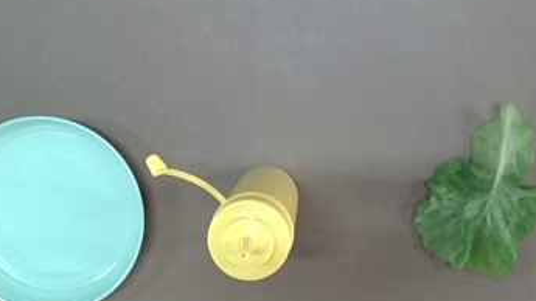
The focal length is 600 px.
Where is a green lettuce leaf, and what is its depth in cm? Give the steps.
Position in the image: (476, 211)
Edge pixels: (449, 265), (524, 120)
Apparent span = sqrt((524 - 449)^2 + (265 - 120)^2) = 163 px
Real span: about 15.9 cm
Distance from the camera = focal length * real span / apparent span = 600 * 15.9 / 163 = 58.5 cm
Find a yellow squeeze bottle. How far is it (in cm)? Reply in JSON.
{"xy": [252, 230], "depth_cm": 43.3}
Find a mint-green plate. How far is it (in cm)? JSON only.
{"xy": [44, 202], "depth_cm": 60.3}
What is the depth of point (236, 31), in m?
0.589
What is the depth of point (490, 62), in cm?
58.6
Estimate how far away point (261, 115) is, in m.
0.597
